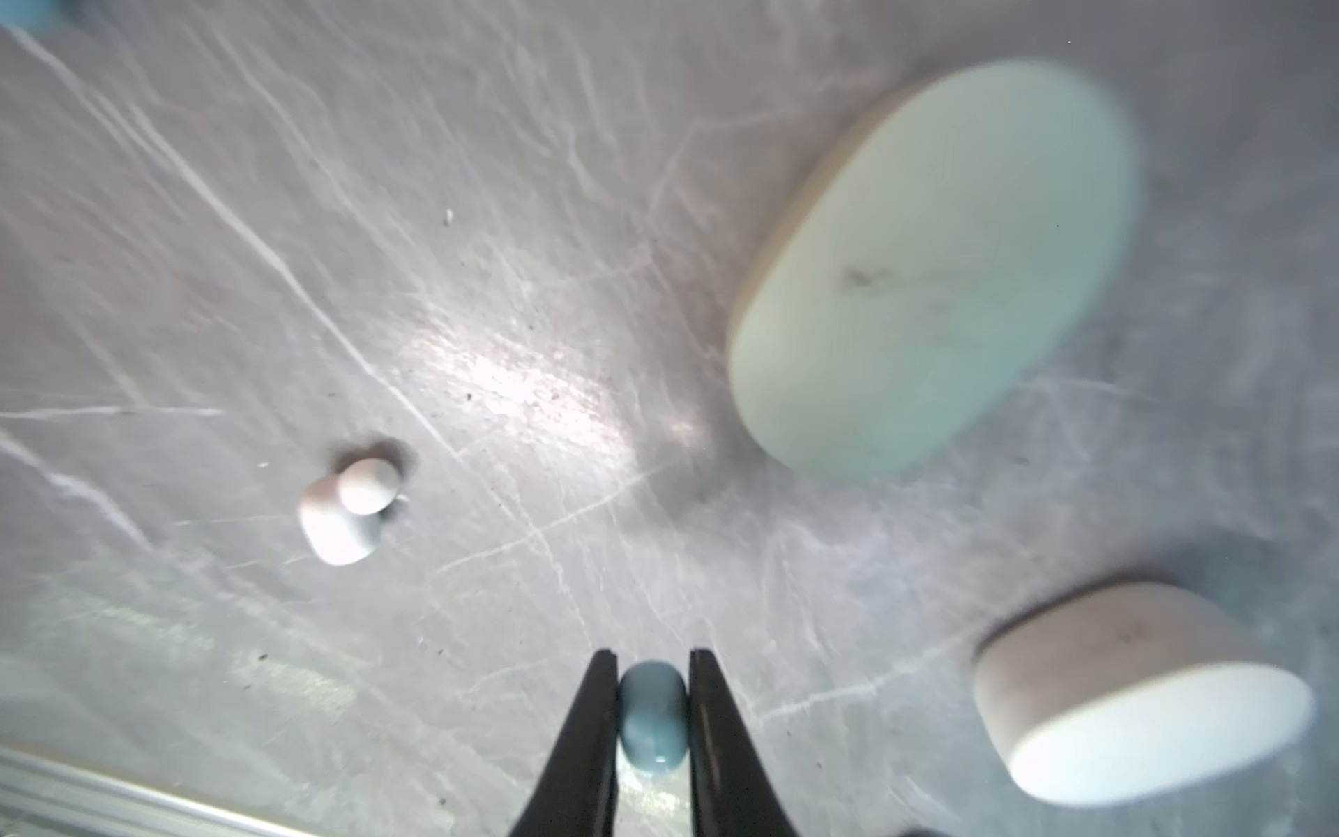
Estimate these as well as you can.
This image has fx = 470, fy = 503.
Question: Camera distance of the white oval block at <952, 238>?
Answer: 61 millimetres

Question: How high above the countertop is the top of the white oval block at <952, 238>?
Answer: 27 millimetres

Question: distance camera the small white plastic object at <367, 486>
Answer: 110 millimetres

